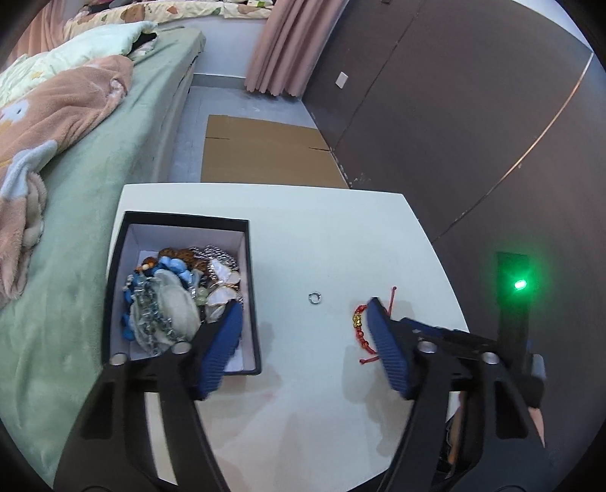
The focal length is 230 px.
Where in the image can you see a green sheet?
(95, 182)

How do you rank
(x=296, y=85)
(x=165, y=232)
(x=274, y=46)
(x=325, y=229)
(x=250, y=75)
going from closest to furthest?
1. (x=165, y=232)
2. (x=325, y=229)
3. (x=274, y=46)
4. (x=250, y=75)
5. (x=296, y=85)

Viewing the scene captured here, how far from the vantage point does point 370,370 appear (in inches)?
8.23

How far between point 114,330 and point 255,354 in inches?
3.95

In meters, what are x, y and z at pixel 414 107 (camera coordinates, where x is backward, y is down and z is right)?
(-0.717, -0.525, 0.433)

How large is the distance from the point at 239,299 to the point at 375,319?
0.394 ft

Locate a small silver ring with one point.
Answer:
(314, 298)

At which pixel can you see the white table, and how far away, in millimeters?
[322, 235], 284 millimeters

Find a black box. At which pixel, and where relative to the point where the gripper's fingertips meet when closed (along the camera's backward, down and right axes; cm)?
[245,265], offset (-3.9, -1.8, -4.3)

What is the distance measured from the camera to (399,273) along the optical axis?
11.67 inches

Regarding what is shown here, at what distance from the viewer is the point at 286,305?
21.9 centimetres

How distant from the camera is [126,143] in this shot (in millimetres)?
260

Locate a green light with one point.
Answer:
(521, 285)

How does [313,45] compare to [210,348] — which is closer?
[210,348]

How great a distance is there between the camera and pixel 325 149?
1.259 metres

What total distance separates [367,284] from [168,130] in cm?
68.9

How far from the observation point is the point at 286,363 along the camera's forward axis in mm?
188

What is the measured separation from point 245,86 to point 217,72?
10.18 inches

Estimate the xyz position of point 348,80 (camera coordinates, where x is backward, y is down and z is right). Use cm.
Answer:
(-104.8, -90.1, 25.2)

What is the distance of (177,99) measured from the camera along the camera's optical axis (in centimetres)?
65.4

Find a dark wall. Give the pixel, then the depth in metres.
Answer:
[474,114], 0.504 metres

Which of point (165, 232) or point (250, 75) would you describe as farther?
point (250, 75)

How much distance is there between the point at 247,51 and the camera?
114.5cm
